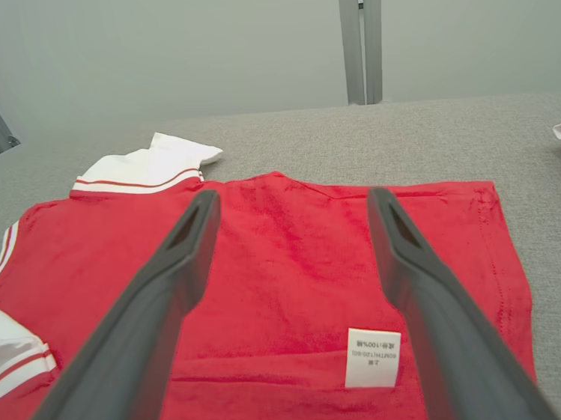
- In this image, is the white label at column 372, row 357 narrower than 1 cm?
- no
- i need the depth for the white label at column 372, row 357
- approx. 0.185 m
